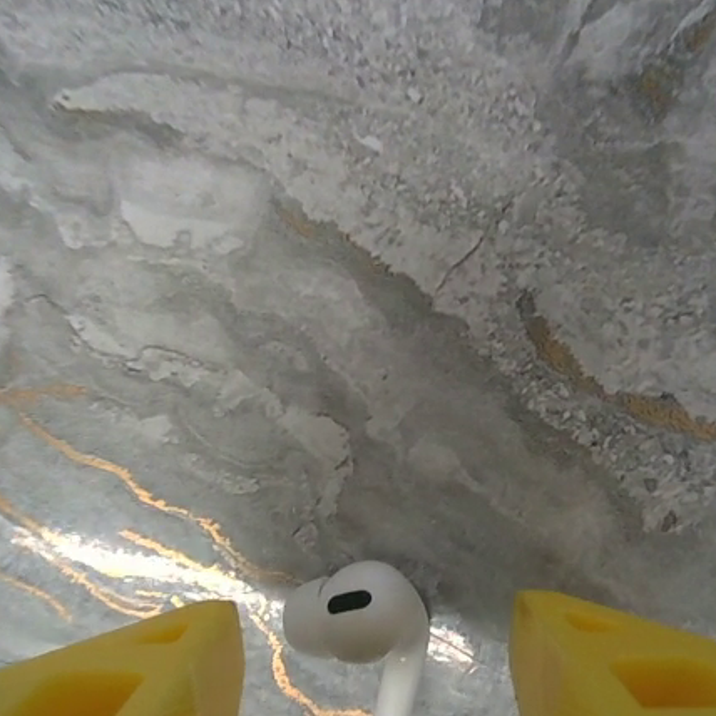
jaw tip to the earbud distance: 4 mm
